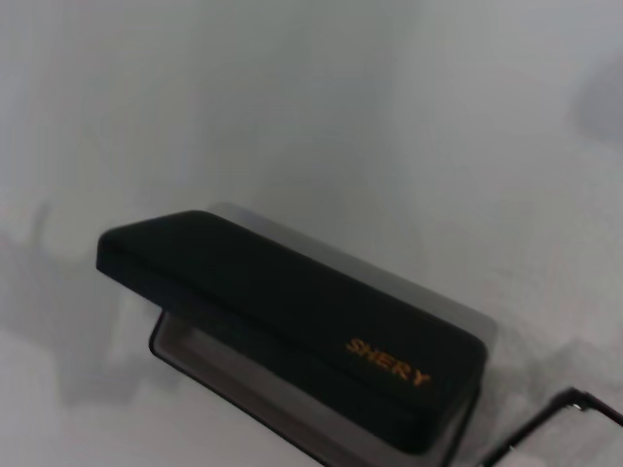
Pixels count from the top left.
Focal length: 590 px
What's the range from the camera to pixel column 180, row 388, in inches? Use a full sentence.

The range from the camera to pixel column 180, row 388 is 13.1in.

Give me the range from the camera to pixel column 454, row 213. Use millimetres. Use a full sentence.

The distance between the lens and pixel column 454, row 213 is 273mm.

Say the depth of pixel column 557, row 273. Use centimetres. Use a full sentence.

Pixel column 557, row 273 is at a depth of 24.9cm.

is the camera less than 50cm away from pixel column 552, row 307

Yes.

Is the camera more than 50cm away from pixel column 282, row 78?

No.

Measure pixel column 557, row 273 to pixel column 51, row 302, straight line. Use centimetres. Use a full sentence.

The distance of pixel column 557, row 273 from pixel column 51, row 302 is about 30.8cm.

